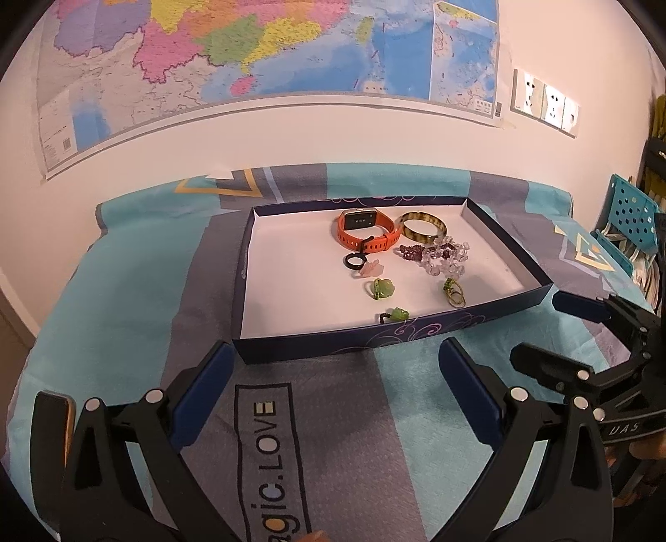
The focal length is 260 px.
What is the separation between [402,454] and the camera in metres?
0.12

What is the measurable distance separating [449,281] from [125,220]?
0.50 metres

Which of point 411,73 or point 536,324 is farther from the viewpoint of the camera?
point 411,73

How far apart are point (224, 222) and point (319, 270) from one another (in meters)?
0.16

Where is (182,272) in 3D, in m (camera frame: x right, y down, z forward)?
(-0.165, 0.004, 0.243)

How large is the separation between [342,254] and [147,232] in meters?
0.30

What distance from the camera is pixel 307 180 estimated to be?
36.2 centimetres

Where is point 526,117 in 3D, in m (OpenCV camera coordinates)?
(0.373, -0.293, 0.325)

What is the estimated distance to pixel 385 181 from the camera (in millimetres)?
377

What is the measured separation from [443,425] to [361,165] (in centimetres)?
35.2

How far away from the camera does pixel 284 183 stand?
0.36 m

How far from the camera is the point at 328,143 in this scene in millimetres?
350

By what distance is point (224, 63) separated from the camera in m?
0.24

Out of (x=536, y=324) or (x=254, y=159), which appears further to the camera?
(x=254, y=159)

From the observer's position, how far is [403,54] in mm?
265

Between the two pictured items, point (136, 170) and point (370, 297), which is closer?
point (370, 297)

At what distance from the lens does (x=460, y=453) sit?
11.8 cm
